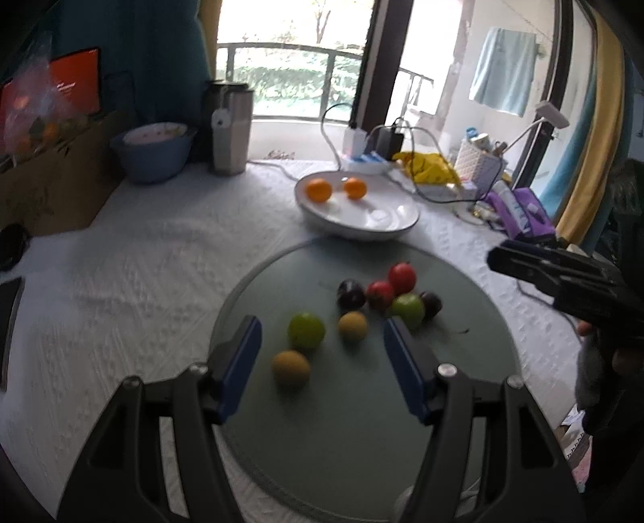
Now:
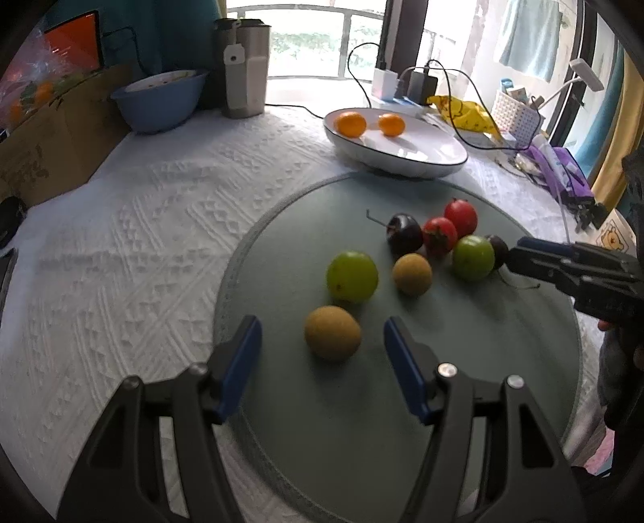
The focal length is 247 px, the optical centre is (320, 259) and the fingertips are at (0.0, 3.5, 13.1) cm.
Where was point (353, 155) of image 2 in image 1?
[316, 223]
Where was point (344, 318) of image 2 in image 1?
[298, 360]
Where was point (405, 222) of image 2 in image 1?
[351, 287]
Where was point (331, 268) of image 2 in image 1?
[290, 325]
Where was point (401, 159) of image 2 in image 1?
[353, 230]
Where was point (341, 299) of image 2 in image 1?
[297, 346]
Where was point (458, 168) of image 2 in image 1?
[409, 230]
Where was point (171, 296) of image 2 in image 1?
[175, 339]
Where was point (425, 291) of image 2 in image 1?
[362, 340]
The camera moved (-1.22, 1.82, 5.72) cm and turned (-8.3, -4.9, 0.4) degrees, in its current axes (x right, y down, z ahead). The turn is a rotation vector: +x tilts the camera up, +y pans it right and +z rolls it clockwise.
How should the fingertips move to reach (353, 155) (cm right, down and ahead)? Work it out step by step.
Match in image 1: (316, 223)
Lens distortion: too large to triangulate
Depth by eye ≈ 22.6 cm
Right of the camera ≈ 3.3 cm
Down from the camera ≈ -10.3 cm
From the fingertips = (right, down, depth) − fingertips = (3.3, -10.3, 22.6) − (0.0, 3.5, 13.1) = (3.3, -13.8, 9.5) cm
Would the fingertips close on that exact spot? no
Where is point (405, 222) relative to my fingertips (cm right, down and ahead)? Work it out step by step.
Match in image 1: (351, 287)
Lens distortion: too large to triangulate
Depth by eye ≈ 15.8 cm
Right of the camera ≈ 5.7 cm
Down from the camera ≈ -2.5 cm
From the fingertips = (right, down, depth) − fingertips = (5.7, -2.5, 15.8) − (0.0, 3.5, 13.1) = (5.7, -6.0, 2.7) cm
Would the fingertips close on that exact spot? no
